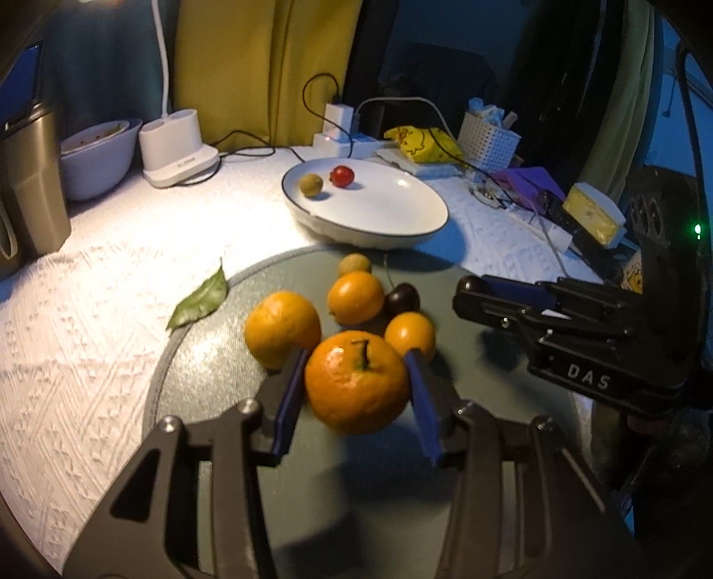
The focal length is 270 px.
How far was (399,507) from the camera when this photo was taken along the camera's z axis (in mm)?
107

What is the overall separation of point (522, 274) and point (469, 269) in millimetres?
82

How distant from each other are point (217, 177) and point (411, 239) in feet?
0.849

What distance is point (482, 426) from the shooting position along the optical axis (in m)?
0.065

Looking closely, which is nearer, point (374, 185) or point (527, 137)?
point (374, 185)

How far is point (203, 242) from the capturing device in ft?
0.699

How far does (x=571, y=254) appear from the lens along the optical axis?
35.1cm

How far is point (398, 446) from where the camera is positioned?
132 mm

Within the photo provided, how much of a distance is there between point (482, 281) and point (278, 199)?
0.740 feet

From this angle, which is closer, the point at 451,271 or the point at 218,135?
the point at 451,271

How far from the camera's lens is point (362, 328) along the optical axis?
182 mm

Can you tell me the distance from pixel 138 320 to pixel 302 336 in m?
0.126

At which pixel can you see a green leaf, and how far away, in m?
[201,301], 0.169 m

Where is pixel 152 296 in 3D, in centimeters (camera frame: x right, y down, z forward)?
(-15.1, 0.7, 16.3)

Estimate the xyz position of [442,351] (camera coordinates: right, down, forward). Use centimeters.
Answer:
(6.2, 4.5, 18.3)

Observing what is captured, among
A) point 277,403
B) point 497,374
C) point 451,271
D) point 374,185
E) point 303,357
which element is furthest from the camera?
point 374,185

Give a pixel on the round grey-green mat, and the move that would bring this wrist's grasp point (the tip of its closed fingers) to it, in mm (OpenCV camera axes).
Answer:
(214,383), offset (-80, 20, 4)

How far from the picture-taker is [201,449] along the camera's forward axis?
2.43 inches

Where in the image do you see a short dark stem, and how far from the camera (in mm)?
(364, 360), 96 mm

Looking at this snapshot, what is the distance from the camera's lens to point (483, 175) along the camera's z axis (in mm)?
449
